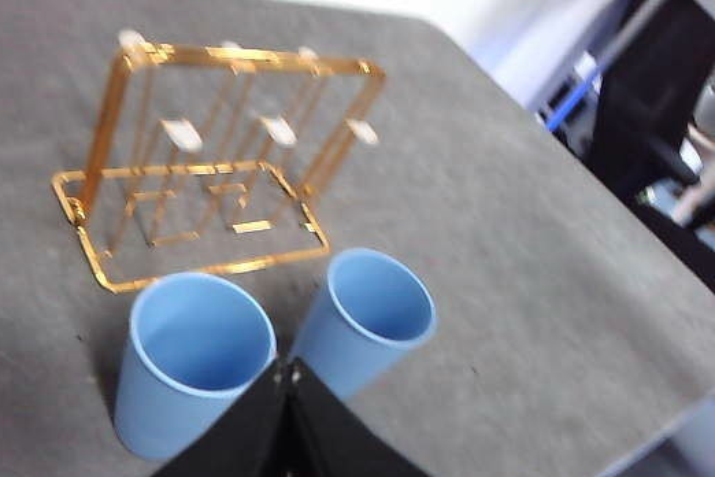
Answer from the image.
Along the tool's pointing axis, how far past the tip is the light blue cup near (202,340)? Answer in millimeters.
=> roughly 241 millimeters
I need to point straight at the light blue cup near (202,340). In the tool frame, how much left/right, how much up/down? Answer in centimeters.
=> left by 5.5 centimeters and down by 12.1 centimeters
